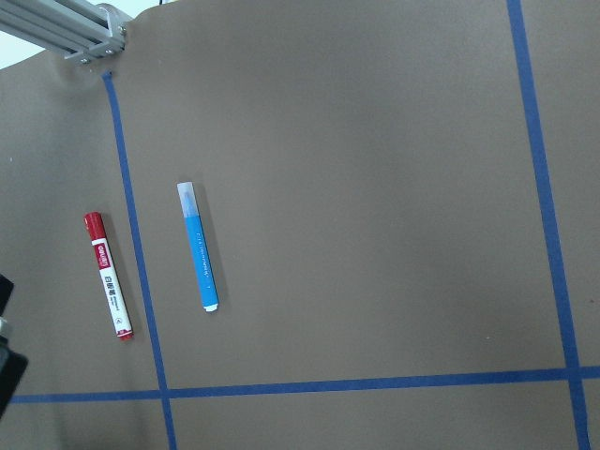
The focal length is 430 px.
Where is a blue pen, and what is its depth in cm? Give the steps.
Position in the image: (200, 247)
Edges: (184, 182), (212, 311)
Size in the image = sqrt((212 - 184)^2 + (311 - 182)^2) = 132 px
Physical size: about 13.5 cm
Depth = focal length * physical size / size in the image = 430 * 13.5 / 132 = 44.0 cm
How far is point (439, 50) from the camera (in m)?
0.37
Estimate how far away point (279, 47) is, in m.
0.42
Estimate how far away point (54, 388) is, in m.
0.52
